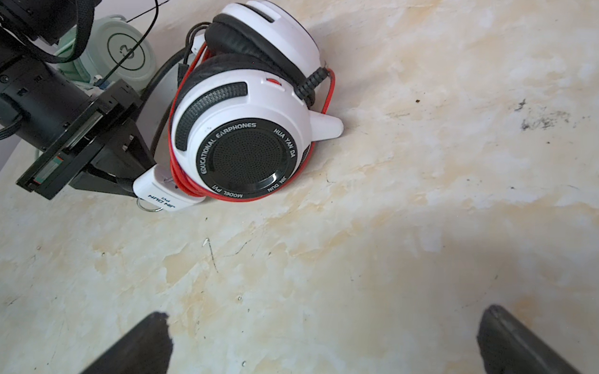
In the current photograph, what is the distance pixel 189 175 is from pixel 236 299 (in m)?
0.093

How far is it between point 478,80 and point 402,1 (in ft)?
0.417

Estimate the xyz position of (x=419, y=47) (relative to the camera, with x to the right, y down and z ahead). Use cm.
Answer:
(10.5, -11.4, 25.8)

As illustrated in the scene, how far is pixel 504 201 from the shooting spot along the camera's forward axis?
18.3 cm

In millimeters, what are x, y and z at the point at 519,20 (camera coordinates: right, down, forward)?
(170, -120, 220)

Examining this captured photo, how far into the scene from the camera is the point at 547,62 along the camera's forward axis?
19.7 centimetres

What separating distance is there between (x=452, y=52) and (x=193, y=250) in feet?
0.890

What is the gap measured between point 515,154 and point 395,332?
0.124m

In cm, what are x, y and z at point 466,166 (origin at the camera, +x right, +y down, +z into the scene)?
(11.0, -1.3, 20.2)

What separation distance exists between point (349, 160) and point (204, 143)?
0.109 m

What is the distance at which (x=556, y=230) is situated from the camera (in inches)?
6.50

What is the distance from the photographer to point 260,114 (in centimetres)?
20.2

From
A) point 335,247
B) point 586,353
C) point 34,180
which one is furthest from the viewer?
point 34,180

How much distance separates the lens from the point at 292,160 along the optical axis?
230 millimetres

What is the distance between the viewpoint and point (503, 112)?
20.1 cm

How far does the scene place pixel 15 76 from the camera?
0.264 metres

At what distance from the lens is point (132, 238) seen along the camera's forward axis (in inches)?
13.86

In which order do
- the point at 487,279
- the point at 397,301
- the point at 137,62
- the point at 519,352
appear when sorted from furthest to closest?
1. the point at 137,62
2. the point at 397,301
3. the point at 487,279
4. the point at 519,352

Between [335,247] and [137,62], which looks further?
[137,62]

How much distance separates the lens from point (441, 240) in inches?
7.63

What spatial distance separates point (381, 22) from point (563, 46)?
0.154m

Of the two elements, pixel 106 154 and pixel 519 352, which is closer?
pixel 519 352

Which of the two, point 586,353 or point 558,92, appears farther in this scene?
point 558,92
